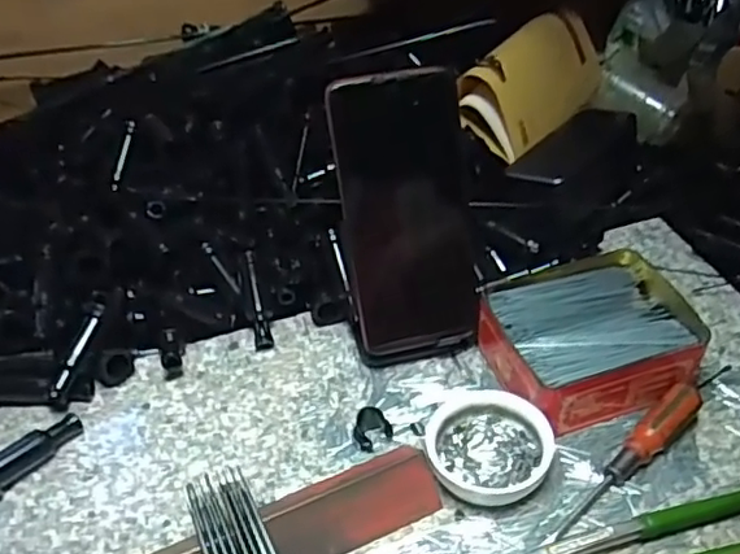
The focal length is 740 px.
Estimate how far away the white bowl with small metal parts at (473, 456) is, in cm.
43.4
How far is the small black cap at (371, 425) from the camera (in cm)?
45.2
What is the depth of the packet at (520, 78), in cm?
62.5
